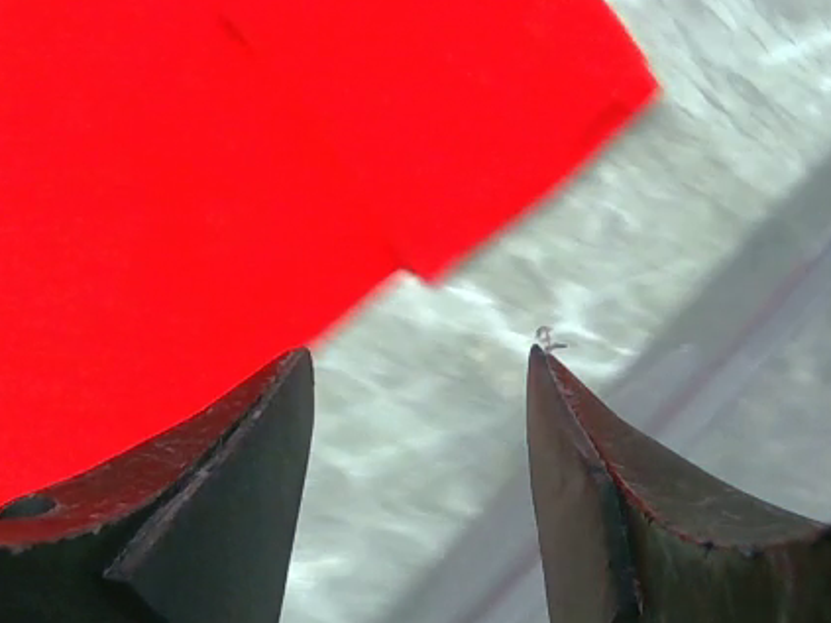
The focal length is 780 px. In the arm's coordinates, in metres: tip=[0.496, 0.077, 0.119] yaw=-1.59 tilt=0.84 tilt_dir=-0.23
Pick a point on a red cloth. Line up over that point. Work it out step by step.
Red cloth: pixel (160, 75)
Going straight down, the gripper lands at: (358, 310)
Offset right in the picture: about -0.059 m
Offset up in the picture: about 0.072 m
Picture right, in the arm's axes = (cos(yaw), sin(yaw)) = (cos(-1.59), sin(-1.59)) = (-0.019, -1.000)
Picture up, in the arm's axes = (-sin(yaw), cos(yaw)) = (1.000, -0.019)
Move = offset right * picture right + offset up * picture up = -0.059 * (-0.019, -1.000) + 0.072 * (1.000, -0.019) = (0.073, 0.058) m
New position = tip + move = (0.496, 0.077) + (0.073, 0.058) = (0.569, 0.135) m
Length of the move = sqrt(0.073^2 + 0.058^2) = 0.093 m
Already lined up (within 0.02 m)? 0.093 >= 0.02, so no
